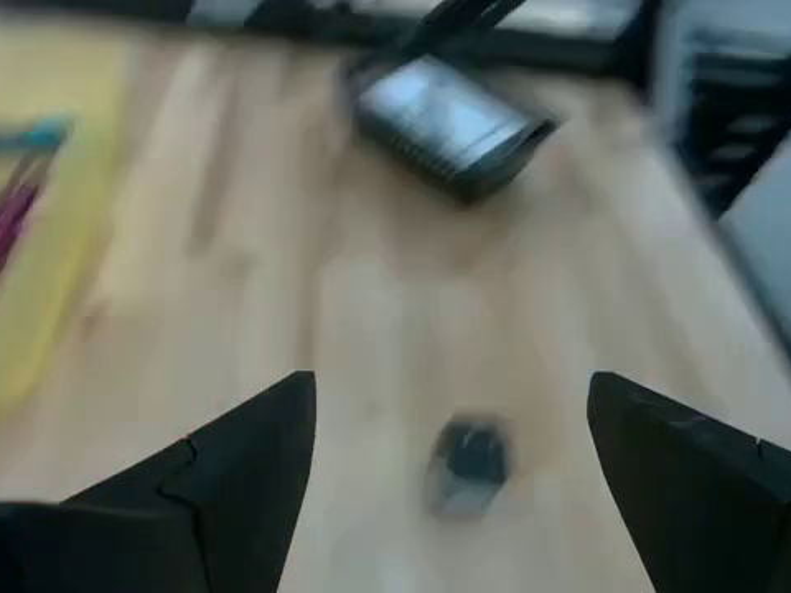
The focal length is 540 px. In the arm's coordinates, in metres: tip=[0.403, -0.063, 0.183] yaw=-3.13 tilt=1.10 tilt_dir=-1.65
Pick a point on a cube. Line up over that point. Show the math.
Cube: at (468, 462)
Spot straight below the gripper: below the image
Gap right in the image ≈ 0.041 m
Gap up in the image ≈ 0.051 m
Image right, in the arm's axes = (cos(yaw), sin(yaw)) = (cos(-3.13), sin(-3.13)) = (-1.000, -0.012)
Image up, in the arm's axes = (-sin(yaw), cos(yaw)) = (0.012, -1.000)
Move = gap right · image right + gap up · image up = 0.041 · (-1.000, -0.012) + 0.051 · (0.012, -1.000) = (-0.040, -0.051) m
Target = tip + move = (0.403, -0.063) + (-0.040, -0.051) = (0.363, -0.114) m
Distance to move = √((-0.040)² + (-0.051)²) = 0.065 m
Lined up to begin with (within 0.02 m)? 0.065 ≥ 0.02, so no
